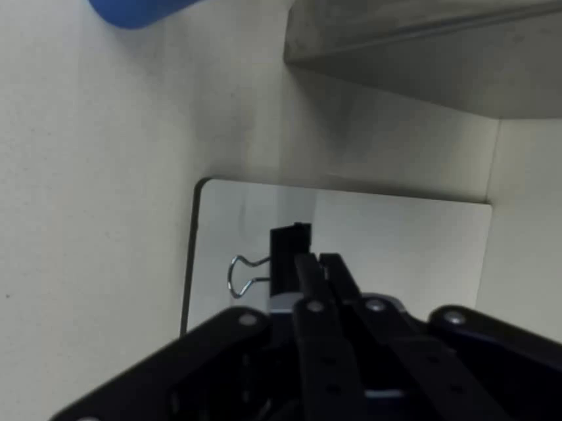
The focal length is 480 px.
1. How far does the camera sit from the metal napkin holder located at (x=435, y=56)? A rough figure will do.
Its depth is about 7 in.
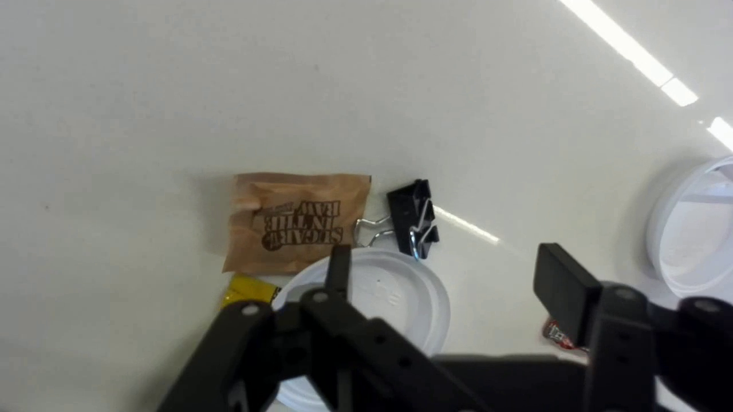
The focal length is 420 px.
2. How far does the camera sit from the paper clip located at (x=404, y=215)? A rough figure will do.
Its depth is about 8 in.
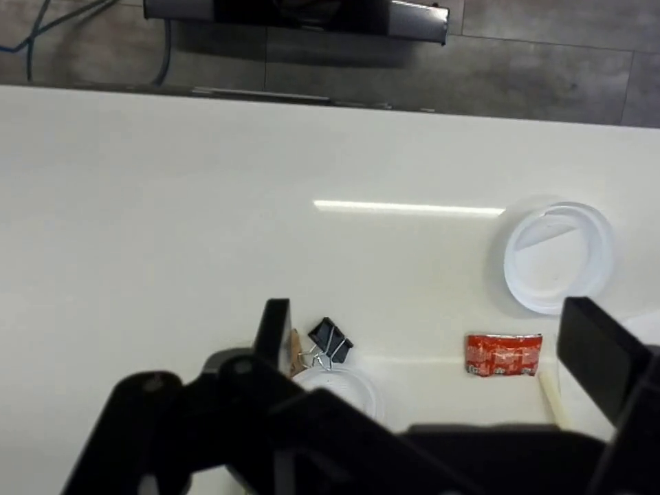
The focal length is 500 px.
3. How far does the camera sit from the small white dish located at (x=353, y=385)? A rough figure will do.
Its depth is about 16 in.
